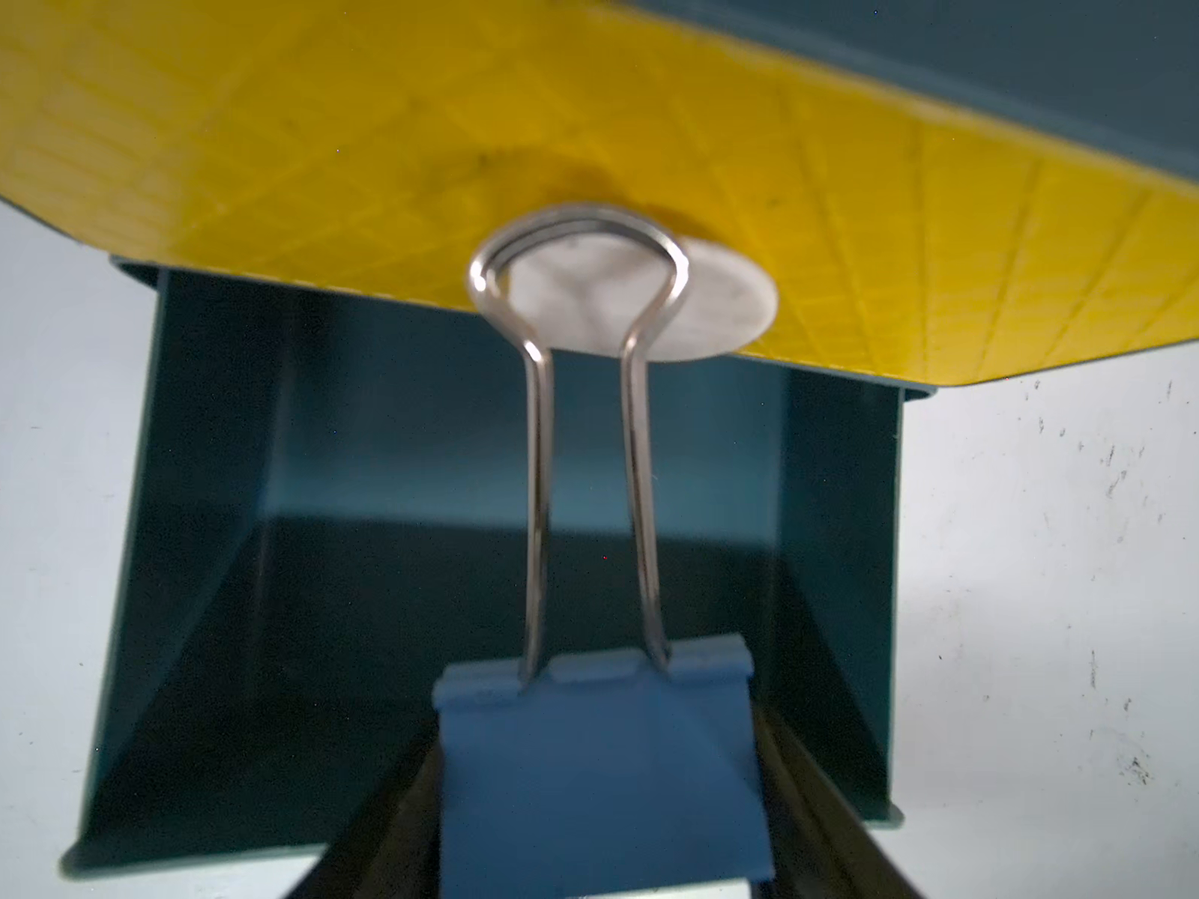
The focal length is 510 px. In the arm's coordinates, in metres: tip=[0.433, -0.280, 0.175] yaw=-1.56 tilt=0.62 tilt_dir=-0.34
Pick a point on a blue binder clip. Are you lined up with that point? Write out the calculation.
Blue binder clip: at (595, 786)
Where the gripper would land if lowered vertically: (604, 724)
Error right in the picture: about -0.006 m
Error up in the picture: about -0.001 m
Picture right, in the arm's axes = (cos(yaw), sin(yaw)) = (cos(-1.56), sin(-1.56)) = (0.011, -1.000)
Picture up, in the arm's axes = (-sin(yaw), cos(yaw)) = (1.000, 0.011)
Move = error right * picture right + error up * picture up = -0.006 * (0.011, -1.000) + (-0.001) * (1.000, 0.011) = (-0.001, 0.006) m
Goal = tip + move = (0.433, -0.280) + (-0.001, 0.006) = (0.432, -0.274) m
Distance to move = sqrt((-0.001)^2 + 0.006^2) = 0.006 m
Lined up (within 0.02 m)? 0.006 < 0.02, so yes
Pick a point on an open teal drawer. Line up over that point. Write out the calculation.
Open teal drawer: at (205, 546)
Where the gripper would land if lowered vertically: (604, 724)
Error right in the picture: about -0.091 m
Error up in the picture: about 0.028 m
Picture right, in the arm's axes = (cos(yaw), sin(yaw)) = (cos(-1.56), sin(-1.56)) = (0.011, -1.000)
Picture up, in the arm's axes = (-sin(yaw), cos(yaw)) = (1.000, 0.011)
Move = error right * picture right + error up * picture up = -0.091 * (0.011, -1.000) + 0.028 * (1.000, 0.011) = (0.027, 0.091) m
Goal = tip + move = (0.433, -0.280) + (0.027, 0.091) = (0.460, -0.189) m
Distance to move = sqrt(0.027^2 + 0.091^2) = 0.095 m
Lined up to begin with (within 0.02 m)? 0.095 >= 0.02, so no
